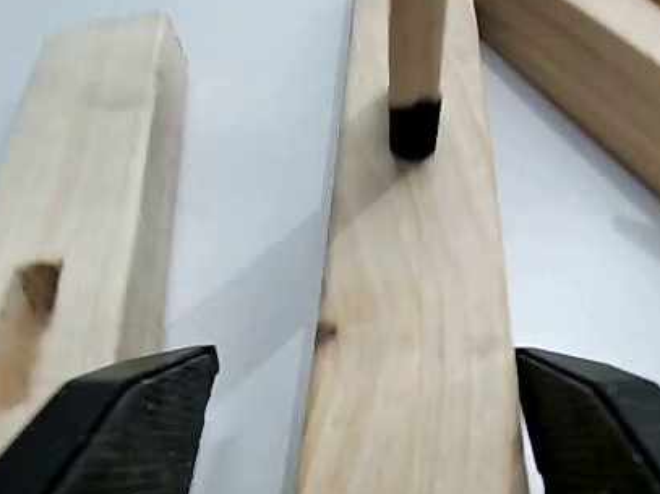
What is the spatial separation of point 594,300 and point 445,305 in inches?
1.81

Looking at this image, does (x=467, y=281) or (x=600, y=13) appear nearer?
(x=467, y=281)

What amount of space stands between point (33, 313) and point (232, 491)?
62 millimetres

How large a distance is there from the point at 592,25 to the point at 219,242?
0.386 ft

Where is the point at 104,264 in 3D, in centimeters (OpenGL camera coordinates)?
(-4.9, -0.4, -11.2)

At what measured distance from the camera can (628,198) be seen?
0.134 m

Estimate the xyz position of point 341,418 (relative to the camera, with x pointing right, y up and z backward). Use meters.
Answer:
(0.002, -0.030, -0.081)

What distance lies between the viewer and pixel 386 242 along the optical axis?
0.341 feet

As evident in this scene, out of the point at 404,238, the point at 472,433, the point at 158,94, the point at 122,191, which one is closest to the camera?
the point at 472,433

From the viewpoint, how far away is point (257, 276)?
0.421 ft

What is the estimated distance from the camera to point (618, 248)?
0.123 meters

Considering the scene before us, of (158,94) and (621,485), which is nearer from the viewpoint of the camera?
(621,485)

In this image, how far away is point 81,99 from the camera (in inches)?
5.98

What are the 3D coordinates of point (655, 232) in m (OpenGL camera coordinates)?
(0.084, 0.004, -0.125)

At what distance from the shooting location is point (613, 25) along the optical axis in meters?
0.139

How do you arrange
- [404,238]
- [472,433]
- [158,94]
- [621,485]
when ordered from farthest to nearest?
[158,94], [404,238], [472,433], [621,485]

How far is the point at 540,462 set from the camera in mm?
78

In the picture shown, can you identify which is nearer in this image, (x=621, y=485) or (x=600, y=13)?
(x=621, y=485)

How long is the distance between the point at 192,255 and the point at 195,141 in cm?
4.8

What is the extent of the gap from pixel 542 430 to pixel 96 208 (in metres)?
0.109

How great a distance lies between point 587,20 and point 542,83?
0.078 ft

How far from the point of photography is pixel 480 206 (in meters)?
0.107

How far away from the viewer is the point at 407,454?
0.076 metres
